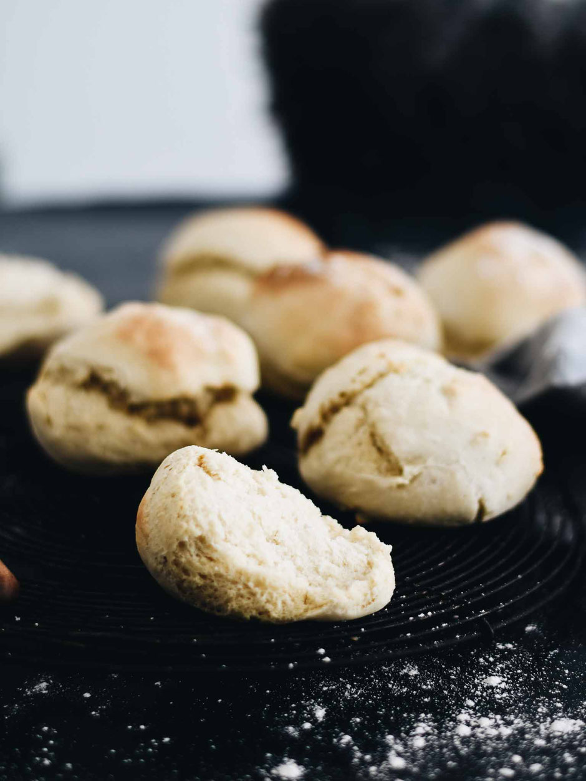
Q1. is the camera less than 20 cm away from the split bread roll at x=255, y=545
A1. no

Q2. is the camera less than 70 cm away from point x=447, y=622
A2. yes

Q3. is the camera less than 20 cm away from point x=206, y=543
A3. no

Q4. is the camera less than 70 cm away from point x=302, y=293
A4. yes

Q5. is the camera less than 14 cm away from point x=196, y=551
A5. no

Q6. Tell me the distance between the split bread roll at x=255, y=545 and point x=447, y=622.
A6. 5.0 cm

